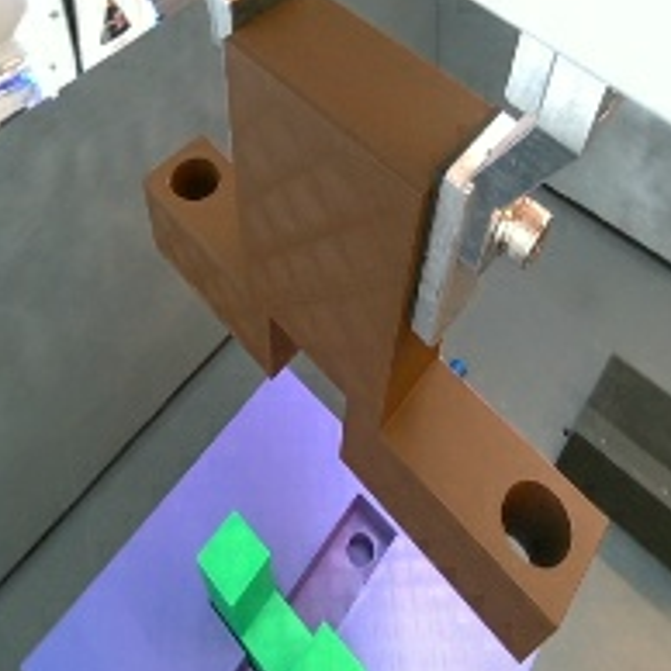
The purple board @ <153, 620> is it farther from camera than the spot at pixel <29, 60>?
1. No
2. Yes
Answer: 1. No
